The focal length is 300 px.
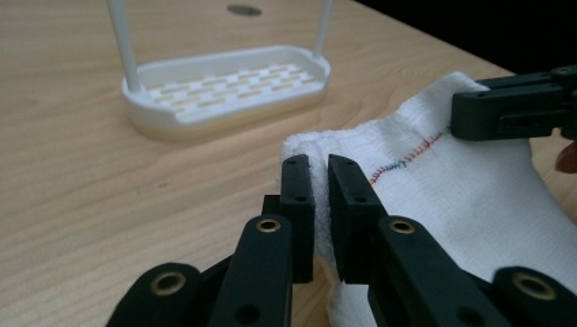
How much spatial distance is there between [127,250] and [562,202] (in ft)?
0.94

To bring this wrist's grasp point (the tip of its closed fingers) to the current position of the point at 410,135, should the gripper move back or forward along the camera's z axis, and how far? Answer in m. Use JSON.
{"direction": "forward", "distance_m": 0.027}

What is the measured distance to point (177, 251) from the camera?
14.2 centimetres

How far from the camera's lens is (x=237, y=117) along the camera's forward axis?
0.21m

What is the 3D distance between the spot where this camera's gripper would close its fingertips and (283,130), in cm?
11.8

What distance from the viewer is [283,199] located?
0.259ft

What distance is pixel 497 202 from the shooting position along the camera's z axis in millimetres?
134

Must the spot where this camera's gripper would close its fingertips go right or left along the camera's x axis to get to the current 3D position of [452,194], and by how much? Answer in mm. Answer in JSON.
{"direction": "right", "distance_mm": 64}

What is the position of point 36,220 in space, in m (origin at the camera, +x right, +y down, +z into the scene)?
(-0.123, 0.027, 0.142)

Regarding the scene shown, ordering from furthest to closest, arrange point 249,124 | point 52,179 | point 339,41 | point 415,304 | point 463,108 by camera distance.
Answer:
point 339,41
point 249,124
point 52,179
point 463,108
point 415,304

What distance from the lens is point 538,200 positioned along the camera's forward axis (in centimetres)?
13.7

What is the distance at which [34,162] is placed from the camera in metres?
0.17

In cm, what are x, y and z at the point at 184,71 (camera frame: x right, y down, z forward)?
(-8.2, -7.2, 23.0)

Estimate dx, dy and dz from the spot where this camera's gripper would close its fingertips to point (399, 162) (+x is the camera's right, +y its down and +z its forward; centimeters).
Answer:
(4.1, -0.8, 2.2)

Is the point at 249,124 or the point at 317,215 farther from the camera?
the point at 249,124

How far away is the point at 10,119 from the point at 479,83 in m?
0.27

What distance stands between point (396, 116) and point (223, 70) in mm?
160

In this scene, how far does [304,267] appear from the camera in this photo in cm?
8.0

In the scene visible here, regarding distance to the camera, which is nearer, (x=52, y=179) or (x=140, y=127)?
(x=52, y=179)

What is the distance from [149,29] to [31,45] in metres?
0.11

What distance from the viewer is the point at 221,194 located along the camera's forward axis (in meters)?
0.17

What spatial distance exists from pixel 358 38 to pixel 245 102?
0.26 m

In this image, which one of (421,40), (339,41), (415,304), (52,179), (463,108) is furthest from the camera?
(421,40)

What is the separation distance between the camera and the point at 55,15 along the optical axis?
12.28 inches

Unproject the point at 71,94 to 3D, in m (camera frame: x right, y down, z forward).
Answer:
(-0.162, -0.051, 0.218)

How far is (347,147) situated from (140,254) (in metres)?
0.11

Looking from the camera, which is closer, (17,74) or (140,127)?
(140,127)
